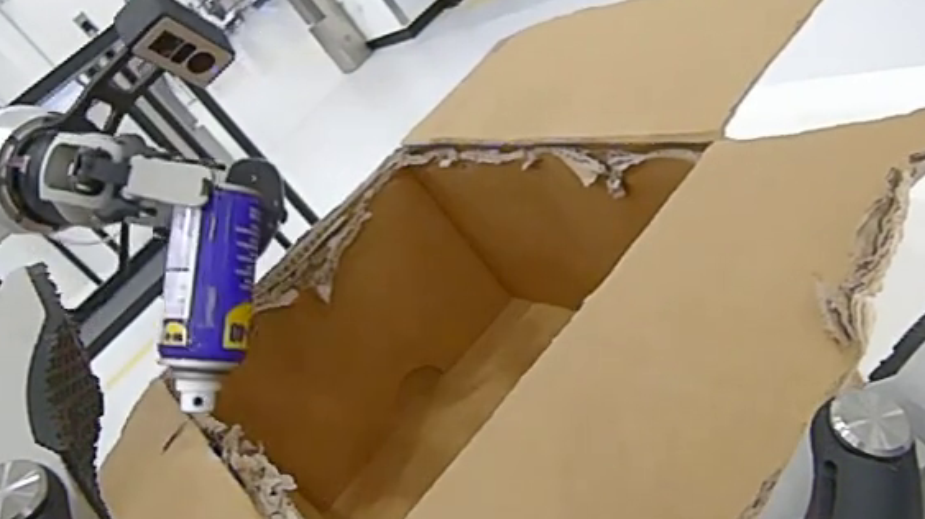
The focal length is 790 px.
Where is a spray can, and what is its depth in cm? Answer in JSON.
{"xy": [214, 243], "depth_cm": 42.0}
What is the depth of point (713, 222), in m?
0.282
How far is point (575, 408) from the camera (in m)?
0.254
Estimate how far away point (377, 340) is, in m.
0.567
